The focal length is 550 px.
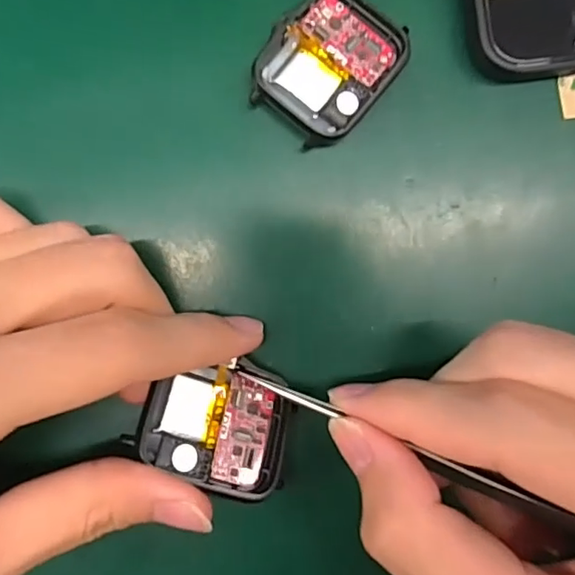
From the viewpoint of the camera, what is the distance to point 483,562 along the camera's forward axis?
0.438ft

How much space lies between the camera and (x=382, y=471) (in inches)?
5.65

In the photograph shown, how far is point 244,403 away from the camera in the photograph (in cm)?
16.9

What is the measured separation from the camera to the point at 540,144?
0.819 ft

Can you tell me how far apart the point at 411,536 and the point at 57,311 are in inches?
3.89

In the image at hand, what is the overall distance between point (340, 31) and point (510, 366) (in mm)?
110

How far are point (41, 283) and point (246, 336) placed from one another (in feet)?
0.200

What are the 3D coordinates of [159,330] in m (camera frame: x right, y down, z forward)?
(-0.033, 0.011, 0.140)

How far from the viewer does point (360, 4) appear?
6.65 inches

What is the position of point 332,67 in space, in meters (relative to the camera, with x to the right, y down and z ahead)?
(0.014, -0.070, 0.170)

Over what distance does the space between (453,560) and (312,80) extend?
0.442 feet

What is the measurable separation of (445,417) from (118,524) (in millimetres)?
86

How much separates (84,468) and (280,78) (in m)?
0.127

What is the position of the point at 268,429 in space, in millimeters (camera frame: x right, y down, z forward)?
(-6, 43, 171)

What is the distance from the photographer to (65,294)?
0.435 feet

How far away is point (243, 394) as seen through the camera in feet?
0.555

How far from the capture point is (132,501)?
0.142 meters

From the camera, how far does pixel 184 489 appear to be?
14.7 centimetres
